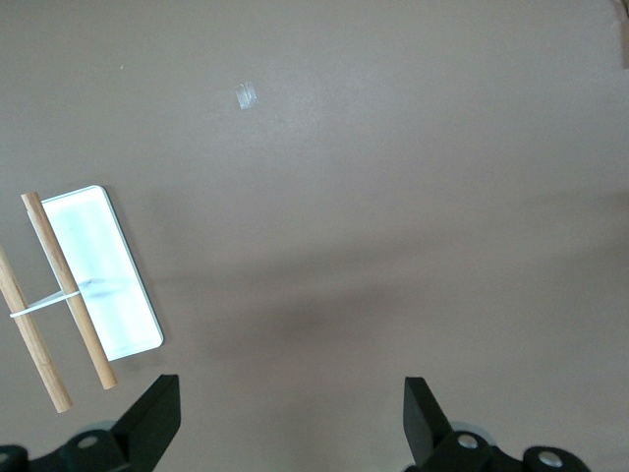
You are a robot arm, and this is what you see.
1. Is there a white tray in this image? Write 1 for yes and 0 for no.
1
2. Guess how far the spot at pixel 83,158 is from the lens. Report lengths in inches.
19.8 in
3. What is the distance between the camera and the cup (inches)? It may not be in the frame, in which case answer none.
none
